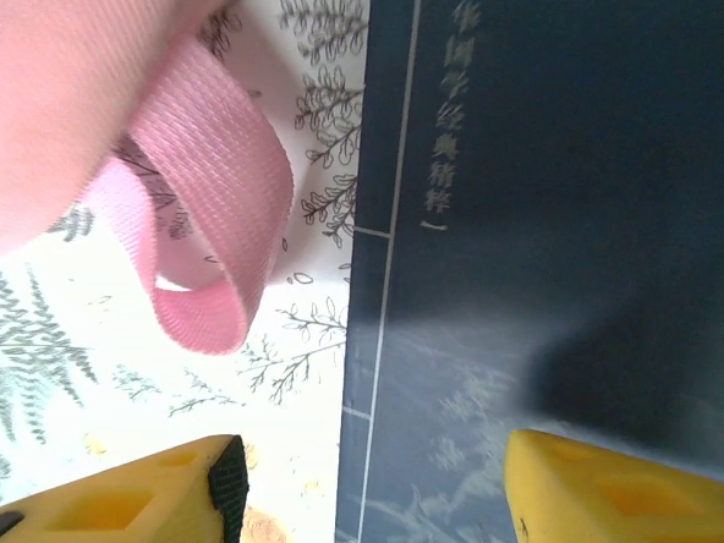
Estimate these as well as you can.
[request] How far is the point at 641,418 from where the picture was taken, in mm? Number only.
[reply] 88
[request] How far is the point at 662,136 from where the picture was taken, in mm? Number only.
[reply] 73
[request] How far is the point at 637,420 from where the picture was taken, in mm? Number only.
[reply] 88
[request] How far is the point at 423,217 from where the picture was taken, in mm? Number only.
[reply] 96
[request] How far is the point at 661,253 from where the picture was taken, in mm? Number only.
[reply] 78
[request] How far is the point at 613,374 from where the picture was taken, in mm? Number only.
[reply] 88
